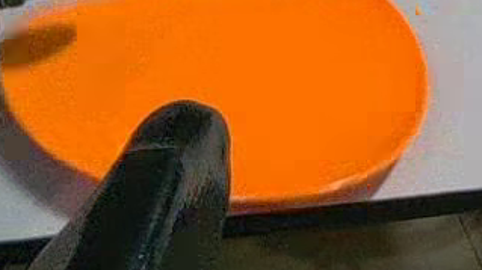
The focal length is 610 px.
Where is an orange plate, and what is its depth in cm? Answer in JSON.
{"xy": [244, 65], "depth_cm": 34.8}
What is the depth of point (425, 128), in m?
0.301
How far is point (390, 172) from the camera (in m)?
0.279
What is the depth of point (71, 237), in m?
0.063
